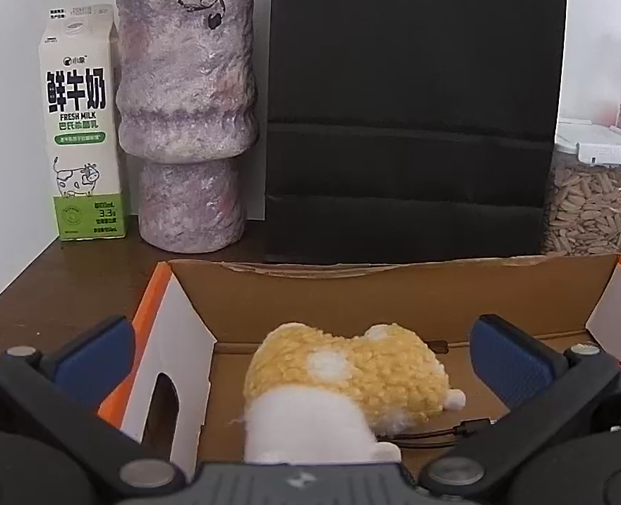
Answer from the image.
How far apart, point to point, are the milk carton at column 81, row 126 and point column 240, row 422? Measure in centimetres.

32.0 cm.

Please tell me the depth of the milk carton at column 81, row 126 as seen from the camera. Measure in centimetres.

45.3 cm.

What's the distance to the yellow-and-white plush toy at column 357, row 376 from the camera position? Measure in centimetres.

23.9 cm.

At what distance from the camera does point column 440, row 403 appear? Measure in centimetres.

25.4 cm.

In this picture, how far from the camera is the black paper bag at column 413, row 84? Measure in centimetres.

41.3 cm.

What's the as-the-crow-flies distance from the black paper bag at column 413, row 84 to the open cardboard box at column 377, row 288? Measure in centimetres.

18.2 cm.

